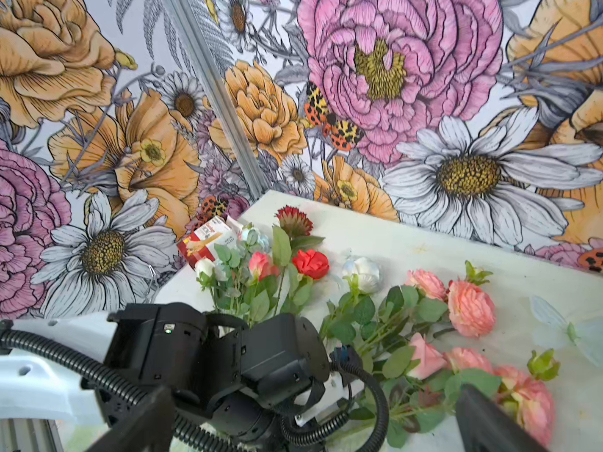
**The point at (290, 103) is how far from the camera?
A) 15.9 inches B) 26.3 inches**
B

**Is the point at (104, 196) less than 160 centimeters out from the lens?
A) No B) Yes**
B

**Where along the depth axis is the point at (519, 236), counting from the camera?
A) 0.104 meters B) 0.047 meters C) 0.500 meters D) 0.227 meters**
C

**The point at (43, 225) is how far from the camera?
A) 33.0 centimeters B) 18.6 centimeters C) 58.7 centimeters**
C

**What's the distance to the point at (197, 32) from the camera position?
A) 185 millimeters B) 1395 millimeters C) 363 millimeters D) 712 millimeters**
D

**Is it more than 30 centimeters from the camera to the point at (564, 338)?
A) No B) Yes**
B

